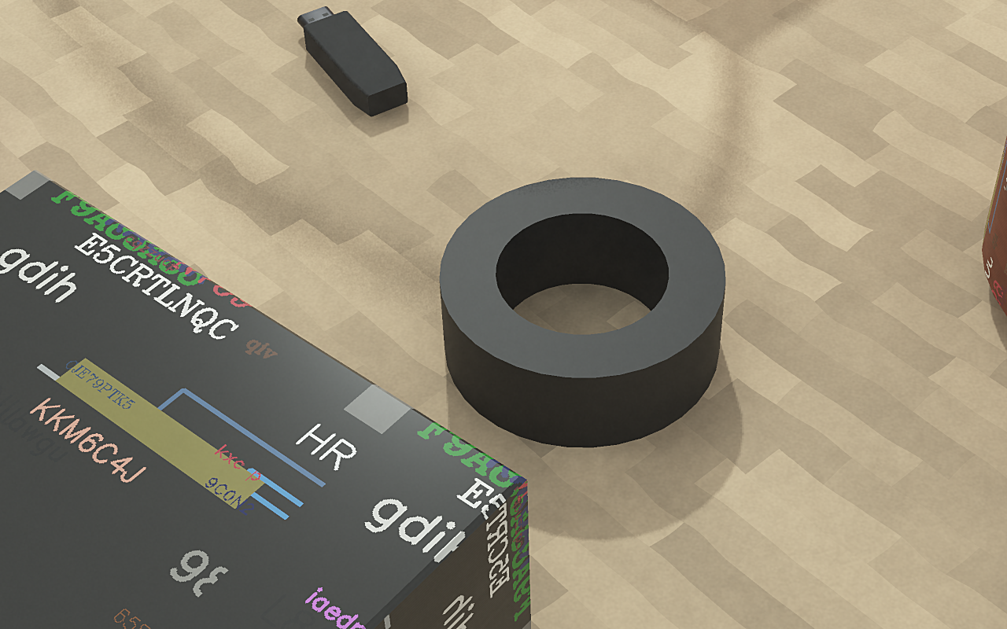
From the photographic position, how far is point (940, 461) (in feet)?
1.011

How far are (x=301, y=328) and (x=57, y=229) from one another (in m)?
0.080

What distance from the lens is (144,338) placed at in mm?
246

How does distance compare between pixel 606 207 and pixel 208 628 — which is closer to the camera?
pixel 208 628

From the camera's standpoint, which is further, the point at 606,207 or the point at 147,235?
the point at 147,235

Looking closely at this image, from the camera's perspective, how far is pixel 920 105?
0.378 metres

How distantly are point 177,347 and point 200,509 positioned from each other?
0.098 feet

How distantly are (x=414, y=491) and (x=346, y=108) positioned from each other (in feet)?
0.568

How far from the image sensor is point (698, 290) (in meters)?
0.313

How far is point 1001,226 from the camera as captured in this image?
1.052ft

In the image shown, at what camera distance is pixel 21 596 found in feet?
0.706

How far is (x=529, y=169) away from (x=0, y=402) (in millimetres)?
155

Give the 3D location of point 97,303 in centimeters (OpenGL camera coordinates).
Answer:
(-5.9, 0.2, -25.1)

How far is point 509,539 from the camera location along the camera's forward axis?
0.231 m

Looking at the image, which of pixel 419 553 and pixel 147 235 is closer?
pixel 419 553

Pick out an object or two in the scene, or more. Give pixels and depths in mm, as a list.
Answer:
- plug (353, 60): 382 mm

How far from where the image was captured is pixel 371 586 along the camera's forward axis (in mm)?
215

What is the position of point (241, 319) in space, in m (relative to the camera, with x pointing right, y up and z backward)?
(-0.038, -0.001, -0.248)
